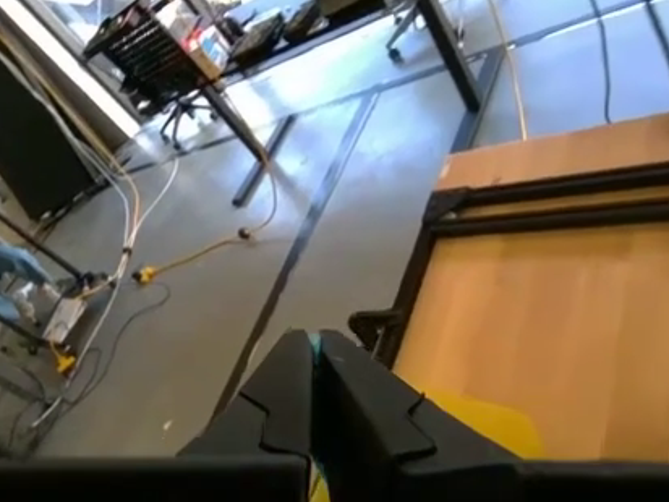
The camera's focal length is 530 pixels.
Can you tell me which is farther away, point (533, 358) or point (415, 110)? Point (415, 110)
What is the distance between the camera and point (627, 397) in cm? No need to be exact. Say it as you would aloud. Fifty-two centimetres
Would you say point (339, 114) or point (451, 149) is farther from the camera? Point (339, 114)
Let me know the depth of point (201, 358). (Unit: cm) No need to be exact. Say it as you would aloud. Two hundred thirty-seven centimetres
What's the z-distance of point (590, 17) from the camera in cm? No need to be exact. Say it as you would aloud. Two hundred forty-three centimetres
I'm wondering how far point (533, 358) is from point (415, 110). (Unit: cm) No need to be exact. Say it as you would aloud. Two hundred thirty-five centimetres
